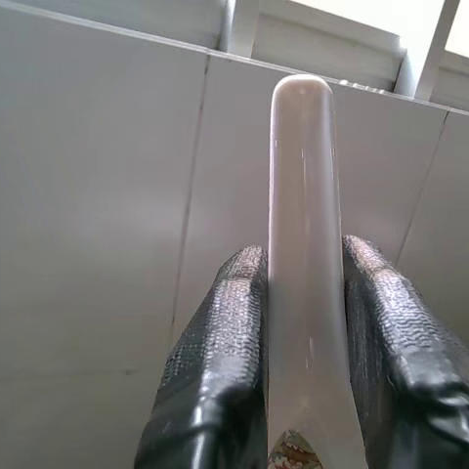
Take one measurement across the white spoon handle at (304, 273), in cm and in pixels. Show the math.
Real size ≈ 1.7 cm
Endpoints: (267, 277), (342, 270)
Apparent size = √((342 − 267)² + (277 − 270)²) = 75 px
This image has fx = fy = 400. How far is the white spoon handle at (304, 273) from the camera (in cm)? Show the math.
Depth = focal length × real size ÷ apparent size = 400 × 1.7 ÷ 75 = 9.1 cm
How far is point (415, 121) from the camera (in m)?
0.315
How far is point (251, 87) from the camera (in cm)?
25.7
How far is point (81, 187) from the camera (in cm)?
25.0
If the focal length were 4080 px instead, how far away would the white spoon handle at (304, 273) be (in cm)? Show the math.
Depth = focal length × real size ÷ apparent size = 4080 × 1.7 ÷ 75 = 92.5 cm
